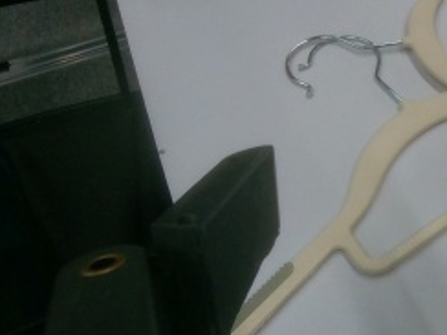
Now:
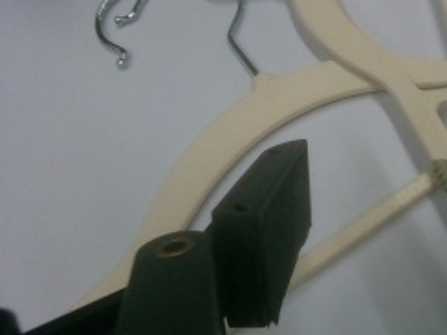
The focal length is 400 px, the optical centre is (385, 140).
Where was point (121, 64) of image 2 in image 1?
[308, 95]
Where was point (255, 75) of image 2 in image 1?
[399, 102]
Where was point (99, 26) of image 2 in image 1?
[289, 70]
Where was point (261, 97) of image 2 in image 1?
[407, 114]
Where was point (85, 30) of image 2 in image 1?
[278, 73]
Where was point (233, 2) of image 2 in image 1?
[373, 55]
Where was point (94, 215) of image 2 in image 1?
[315, 185]
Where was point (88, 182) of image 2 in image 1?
[306, 165]
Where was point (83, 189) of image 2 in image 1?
[304, 170]
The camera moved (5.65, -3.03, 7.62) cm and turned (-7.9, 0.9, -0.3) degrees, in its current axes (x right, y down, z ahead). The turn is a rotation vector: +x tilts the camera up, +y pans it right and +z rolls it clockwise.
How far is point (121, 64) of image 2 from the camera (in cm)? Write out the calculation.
Match in image 1: (308, 95)
Lens distortion: small
Corrected for the turn = (308, 95) rotated by (7.9, -0.9, 0.3) degrees = (300, 37)
Shift in x = 300 - 121 = 179 px
Pixels from centre = 300 - 385 = -85 px
Depth = (focal length * move right - pixels from centre * move ahead) / shift = (400 * 5.65 - (-85) * 7.62) / 179 = (2260 - (-647.7)) / 179 = 2907.7 / 179 = 16.2 cm
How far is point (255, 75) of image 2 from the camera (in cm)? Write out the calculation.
Match in image 1: (399, 102)
Lens distortion: small
Corrected for the turn = (399, 102) rotated by (7.9, -0.9, 0.3) degrees = (393, 45)
Shift in x = 393 - 255 = 138 px
Pixels from centre = 393 - 385 = 8 px
Depth = (focal length * move right - pixels from centre * move ahead) / shift = (400 * 5.65 - 8 * 7.62) / 138 = (2260 - 60.96) / 138 = 2199.04 / 138 = 15.9 cm
